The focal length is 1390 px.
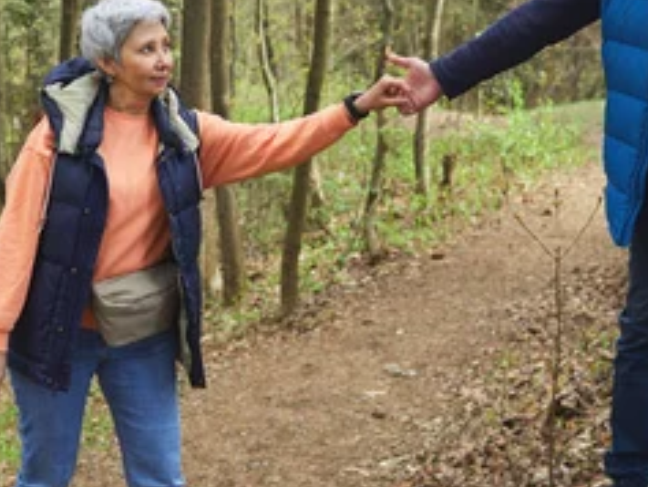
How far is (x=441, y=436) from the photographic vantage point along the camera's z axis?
7.68 m

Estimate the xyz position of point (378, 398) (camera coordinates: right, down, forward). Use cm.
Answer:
(34, 97, 879)

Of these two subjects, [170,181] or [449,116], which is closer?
[170,181]

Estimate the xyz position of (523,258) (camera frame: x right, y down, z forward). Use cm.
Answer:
(175, 13, 1218)

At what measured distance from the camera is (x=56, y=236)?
4.57 meters

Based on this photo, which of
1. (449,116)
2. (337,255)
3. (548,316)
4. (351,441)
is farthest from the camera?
(449,116)

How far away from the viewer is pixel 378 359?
967 centimetres

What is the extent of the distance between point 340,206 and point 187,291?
401 inches

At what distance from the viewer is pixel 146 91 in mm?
4595

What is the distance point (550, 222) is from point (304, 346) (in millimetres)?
4168

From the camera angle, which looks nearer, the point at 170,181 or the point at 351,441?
the point at 170,181

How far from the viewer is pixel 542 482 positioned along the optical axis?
5.80m

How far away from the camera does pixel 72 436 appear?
16.0ft

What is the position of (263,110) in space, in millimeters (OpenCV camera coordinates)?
(-812, -1793, 18755)

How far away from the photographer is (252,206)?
601 inches

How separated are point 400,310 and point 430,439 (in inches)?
126

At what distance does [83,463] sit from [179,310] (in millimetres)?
3491

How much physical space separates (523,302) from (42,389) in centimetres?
640

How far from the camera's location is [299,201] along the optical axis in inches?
410

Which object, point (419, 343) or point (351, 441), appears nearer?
point (351, 441)

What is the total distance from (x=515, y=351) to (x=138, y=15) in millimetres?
5223

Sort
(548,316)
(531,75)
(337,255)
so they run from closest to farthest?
(548,316) < (337,255) < (531,75)

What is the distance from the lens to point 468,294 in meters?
11.2
